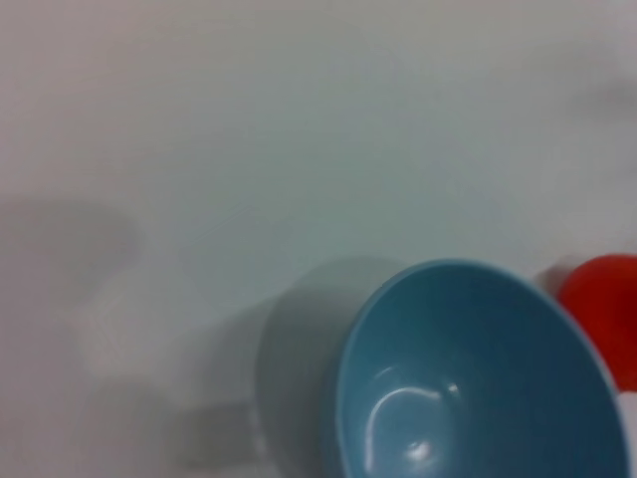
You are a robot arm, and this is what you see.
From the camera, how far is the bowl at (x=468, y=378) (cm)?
31 cm
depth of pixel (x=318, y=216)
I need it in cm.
33 cm
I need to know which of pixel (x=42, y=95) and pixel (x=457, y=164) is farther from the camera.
pixel (x=457, y=164)
